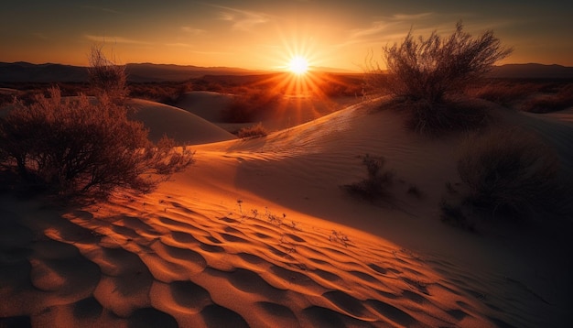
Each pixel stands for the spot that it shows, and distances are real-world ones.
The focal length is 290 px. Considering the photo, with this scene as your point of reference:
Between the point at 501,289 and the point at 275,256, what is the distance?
8.74 feet

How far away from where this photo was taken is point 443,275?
10.6 ft

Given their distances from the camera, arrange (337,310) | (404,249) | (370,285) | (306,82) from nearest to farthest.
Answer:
(337,310), (370,285), (404,249), (306,82)

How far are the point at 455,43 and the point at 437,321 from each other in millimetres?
8261

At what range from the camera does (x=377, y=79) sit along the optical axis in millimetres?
9891

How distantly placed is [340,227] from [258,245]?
76.2 inches

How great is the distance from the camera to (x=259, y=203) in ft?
16.2

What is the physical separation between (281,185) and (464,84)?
639 centimetres

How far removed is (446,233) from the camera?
15.8 feet

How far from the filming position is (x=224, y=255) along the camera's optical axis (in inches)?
97.3

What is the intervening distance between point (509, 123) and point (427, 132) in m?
2.40

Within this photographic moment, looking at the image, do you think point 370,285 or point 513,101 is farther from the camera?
point 513,101

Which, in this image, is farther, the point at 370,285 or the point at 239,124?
the point at 239,124

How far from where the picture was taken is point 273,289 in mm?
2119

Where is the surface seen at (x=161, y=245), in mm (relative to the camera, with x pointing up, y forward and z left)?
(-684, 2469, 1055)

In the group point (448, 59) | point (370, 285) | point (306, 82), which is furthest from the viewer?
point (306, 82)

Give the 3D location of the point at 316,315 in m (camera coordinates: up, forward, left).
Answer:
(-1.01, 1.95, -0.20)

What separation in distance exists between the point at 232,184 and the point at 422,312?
409 centimetres

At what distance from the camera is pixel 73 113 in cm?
316

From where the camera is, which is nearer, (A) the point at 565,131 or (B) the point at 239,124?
(A) the point at 565,131

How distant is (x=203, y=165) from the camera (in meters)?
6.18

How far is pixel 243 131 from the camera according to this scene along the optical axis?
41.2ft

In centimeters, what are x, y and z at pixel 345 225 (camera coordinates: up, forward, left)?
(-98, 464, -94)
